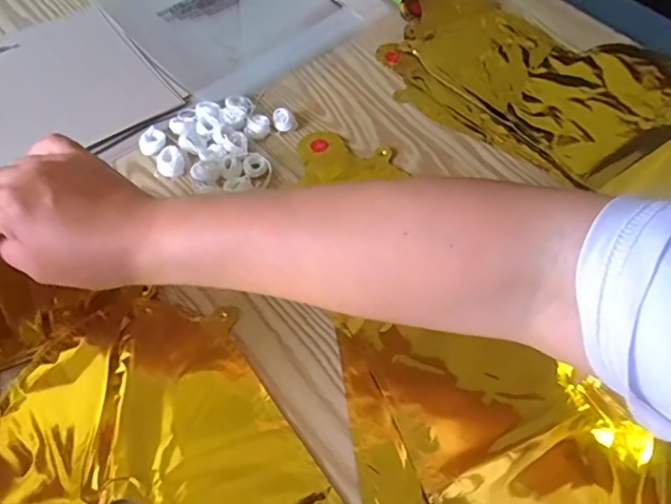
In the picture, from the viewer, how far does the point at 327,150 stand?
463 millimetres

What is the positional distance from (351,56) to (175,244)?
333 millimetres

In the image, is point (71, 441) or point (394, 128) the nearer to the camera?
point (71, 441)

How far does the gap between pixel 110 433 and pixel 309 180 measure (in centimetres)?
23.7

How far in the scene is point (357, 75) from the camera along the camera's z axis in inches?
20.68

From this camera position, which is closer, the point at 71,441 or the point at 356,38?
the point at 71,441

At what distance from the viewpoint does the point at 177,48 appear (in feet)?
1.739

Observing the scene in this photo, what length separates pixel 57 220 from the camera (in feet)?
0.922

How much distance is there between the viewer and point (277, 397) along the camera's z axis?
1.146 feet

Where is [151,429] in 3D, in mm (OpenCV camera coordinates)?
(-114, 110, 335)

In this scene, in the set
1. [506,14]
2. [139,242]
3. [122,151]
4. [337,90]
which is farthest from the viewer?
[506,14]

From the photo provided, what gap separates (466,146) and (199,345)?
285mm

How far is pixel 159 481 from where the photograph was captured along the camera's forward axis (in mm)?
318

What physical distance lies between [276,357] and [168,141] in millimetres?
215

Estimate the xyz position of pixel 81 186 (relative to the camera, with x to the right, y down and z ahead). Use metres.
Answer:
(-0.140, -0.036, 0.298)

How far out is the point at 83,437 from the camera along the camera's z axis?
329mm

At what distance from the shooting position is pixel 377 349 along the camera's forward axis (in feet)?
1.209

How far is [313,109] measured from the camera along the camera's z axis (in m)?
0.498

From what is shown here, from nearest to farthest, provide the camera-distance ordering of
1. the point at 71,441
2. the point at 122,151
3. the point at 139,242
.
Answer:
1. the point at 139,242
2. the point at 71,441
3. the point at 122,151

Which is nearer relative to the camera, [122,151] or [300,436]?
[300,436]

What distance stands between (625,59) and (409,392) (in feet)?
1.454

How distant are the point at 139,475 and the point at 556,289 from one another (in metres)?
0.255

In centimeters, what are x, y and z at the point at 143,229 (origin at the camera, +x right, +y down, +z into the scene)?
(-10.1, -1.2, 28.7)
